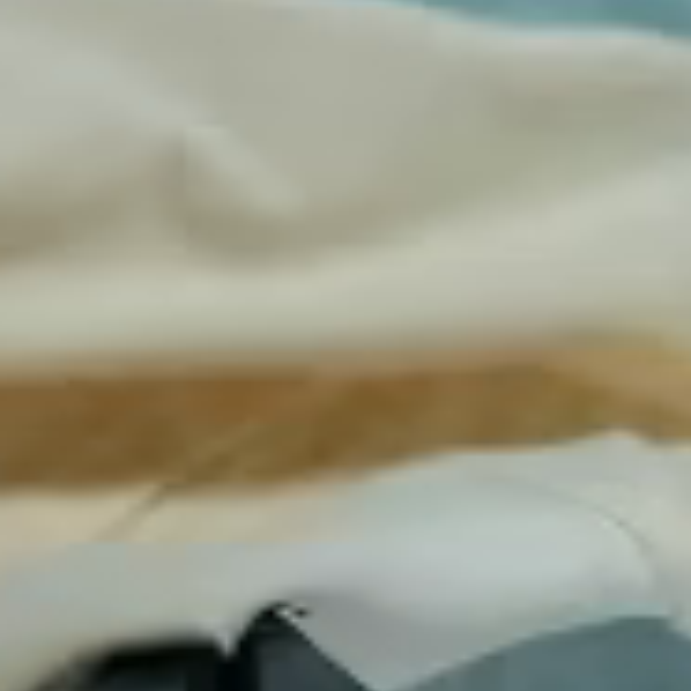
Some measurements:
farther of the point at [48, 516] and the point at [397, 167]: The point at [397, 167]
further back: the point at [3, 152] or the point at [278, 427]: The point at [278, 427]
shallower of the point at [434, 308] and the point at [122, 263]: The point at [122, 263]
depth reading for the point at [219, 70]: 15.4 inches
